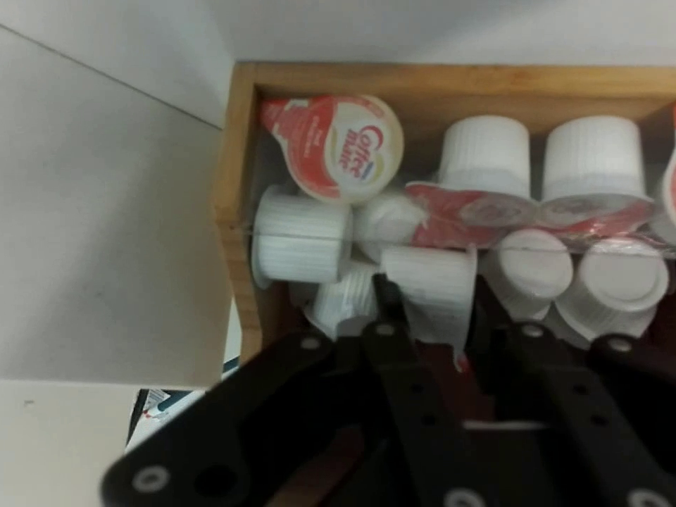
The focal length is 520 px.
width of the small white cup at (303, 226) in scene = 29mm
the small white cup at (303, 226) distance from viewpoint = 149mm
